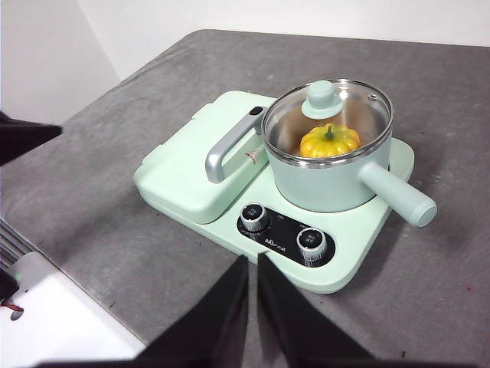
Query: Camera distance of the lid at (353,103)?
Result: 440 millimeters
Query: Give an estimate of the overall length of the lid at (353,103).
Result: 153 millimeters
